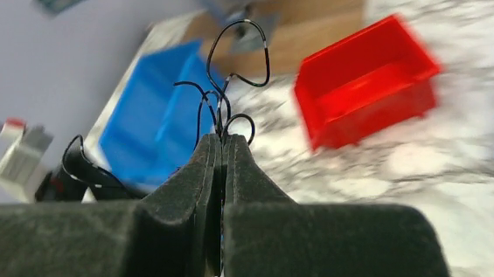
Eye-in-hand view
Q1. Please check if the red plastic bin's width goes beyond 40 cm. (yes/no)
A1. No

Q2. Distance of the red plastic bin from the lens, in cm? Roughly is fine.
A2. Estimated at 50 cm.

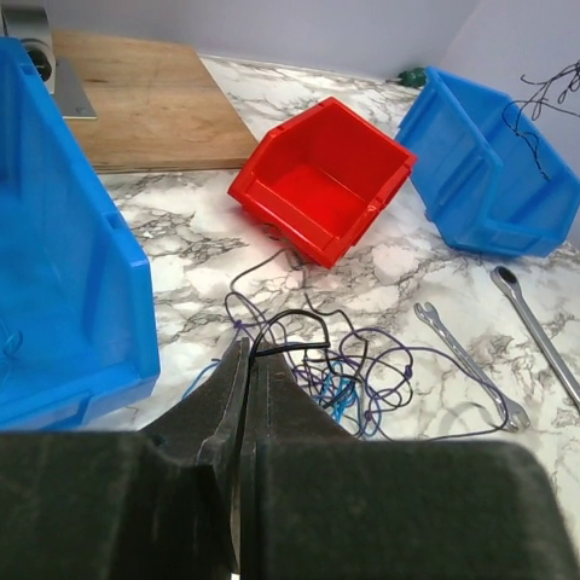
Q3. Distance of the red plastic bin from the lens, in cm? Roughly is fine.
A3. Estimated at 56 cm.

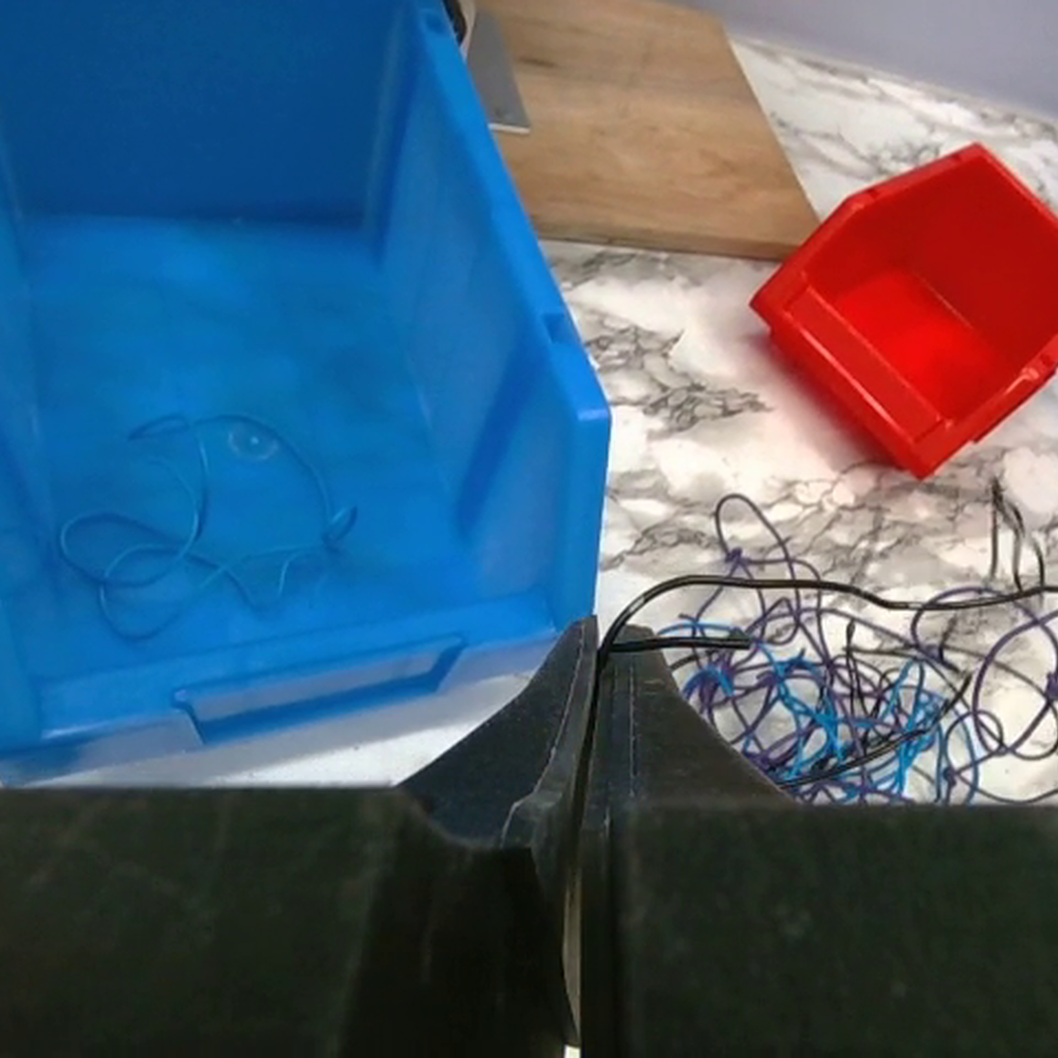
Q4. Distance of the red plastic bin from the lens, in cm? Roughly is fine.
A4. Estimated at 52 cm.

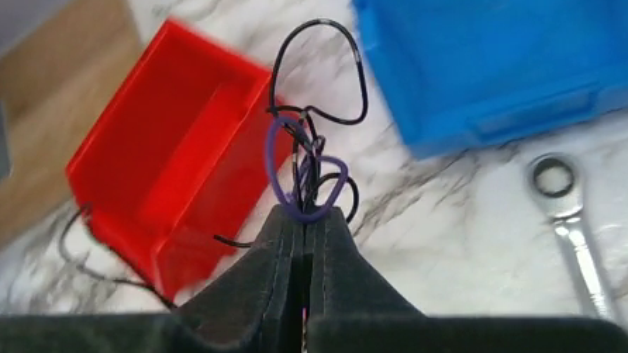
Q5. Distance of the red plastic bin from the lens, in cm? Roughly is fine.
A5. Estimated at 46 cm.

